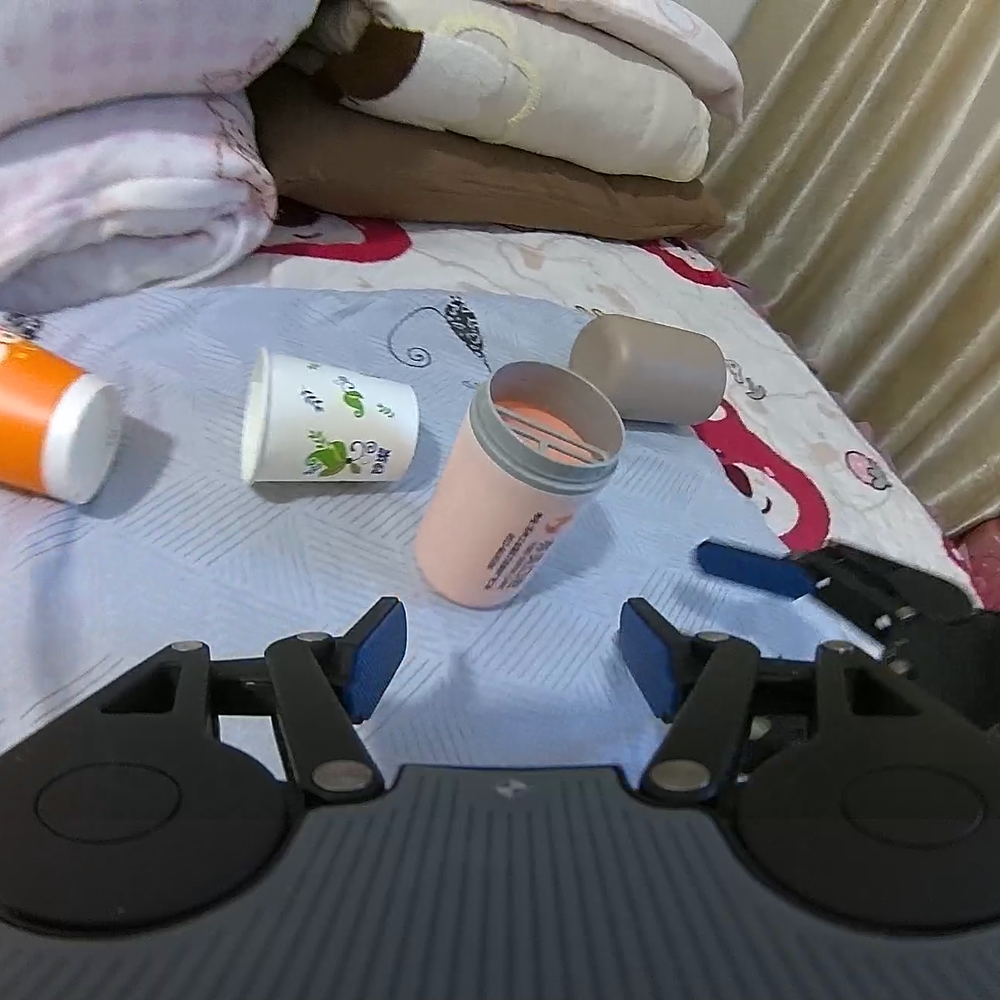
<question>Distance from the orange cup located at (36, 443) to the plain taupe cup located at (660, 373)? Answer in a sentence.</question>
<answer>The orange cup located at (36, 443) lies at a distance from the plain taupe cup located at (660, 373) of about 0.38 m.</answer>
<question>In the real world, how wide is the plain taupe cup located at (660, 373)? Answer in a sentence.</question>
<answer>The width of the plain taupe cup located at (660, 373) is 0.07 m.</answer>
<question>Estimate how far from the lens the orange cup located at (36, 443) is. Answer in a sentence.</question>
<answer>The estimated depth of the orange cup located at (36, 443) from the camera is 0.19 m.</answer>
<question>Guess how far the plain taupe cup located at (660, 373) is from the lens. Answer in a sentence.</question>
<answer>The distance from the camera to the plain taupe cup located at (660, 373) comes out to 0.40 m.</answer>
